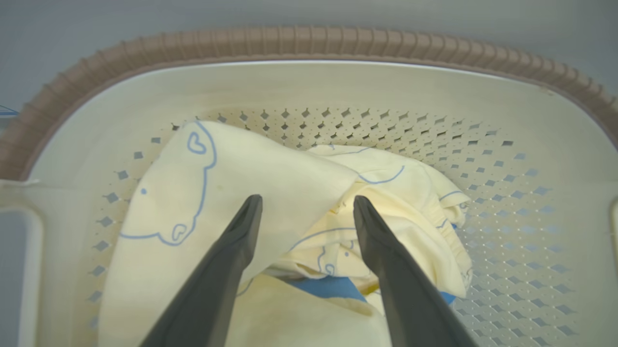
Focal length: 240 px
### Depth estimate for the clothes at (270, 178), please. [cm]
11.5 cm.

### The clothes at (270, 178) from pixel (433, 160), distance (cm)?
13.1 cm.

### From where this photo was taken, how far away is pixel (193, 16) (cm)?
9.6 cm.

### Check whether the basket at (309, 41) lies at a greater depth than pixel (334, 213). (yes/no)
No.

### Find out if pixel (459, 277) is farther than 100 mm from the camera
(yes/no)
Yes.

